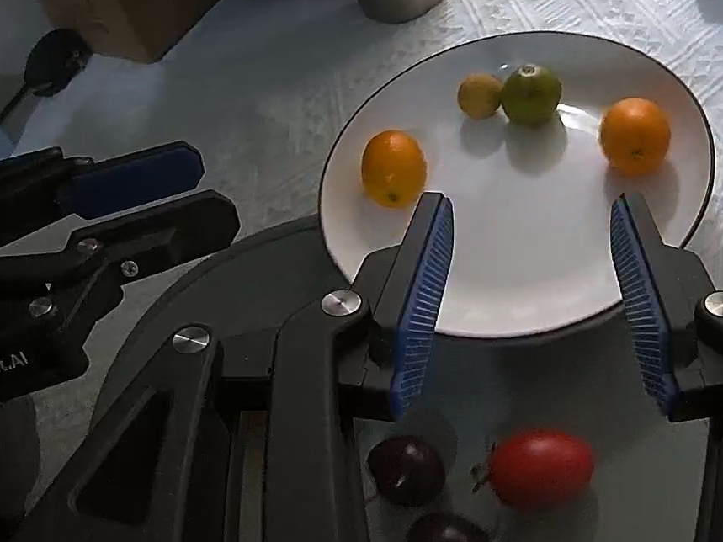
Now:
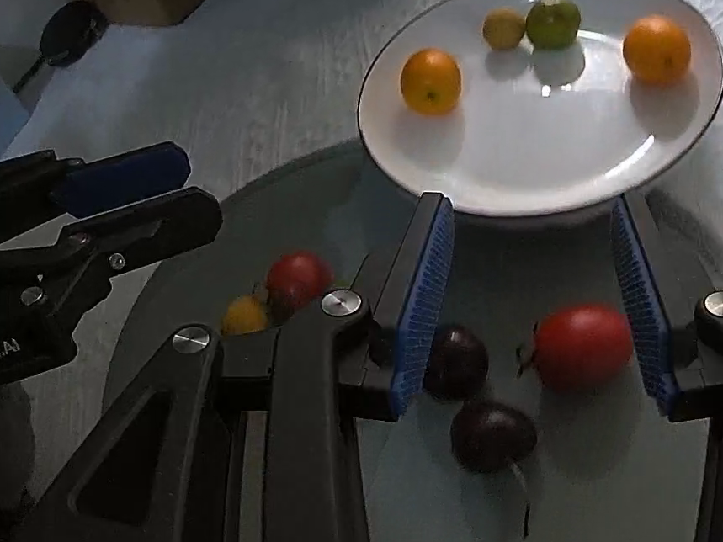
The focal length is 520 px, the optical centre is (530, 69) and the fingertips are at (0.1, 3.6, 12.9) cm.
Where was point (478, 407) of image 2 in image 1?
[435, 519]
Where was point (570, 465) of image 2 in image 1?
out of view
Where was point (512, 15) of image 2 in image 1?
[488, 82]
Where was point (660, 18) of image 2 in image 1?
[639, 101]
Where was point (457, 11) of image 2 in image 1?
[431, 76]
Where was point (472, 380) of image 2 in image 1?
[432, 488]
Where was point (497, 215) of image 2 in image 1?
[462, 335]
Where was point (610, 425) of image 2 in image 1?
[565, 541]
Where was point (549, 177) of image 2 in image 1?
[515, 282]
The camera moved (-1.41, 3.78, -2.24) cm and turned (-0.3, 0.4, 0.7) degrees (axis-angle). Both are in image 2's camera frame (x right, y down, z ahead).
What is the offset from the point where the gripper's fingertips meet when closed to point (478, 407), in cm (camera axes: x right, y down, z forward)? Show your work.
Match in image 1: (435, 519)
Lens distortion: too large to triangulate
Depth by eye: about 14.1 cm
Right of the camera: about -1.7 cm
Down from the camera: about 10.9 cm
Offset = (right, down, depth) - fingertips = (-1.7, 10.9, 14.1) - (0.1, 3.6, 12.9) = (-1.8, 7.3, 1.2) cm
Between the fingers? no
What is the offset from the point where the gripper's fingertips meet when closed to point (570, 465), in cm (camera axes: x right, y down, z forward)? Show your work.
Match in image 1: out of view, so can't triangulate
Depth by eye: about 13.6 cm
Right of the camera: about 1.3 cm
Down from the camera: about 13.3 cm
Offset = (right, down, depth) - fingertips = (1.3, 13.3, 13.6) - (0.1, 3.6, 12.9) = (1.2, 9.7, 0.7) cm
Between the fingers? no
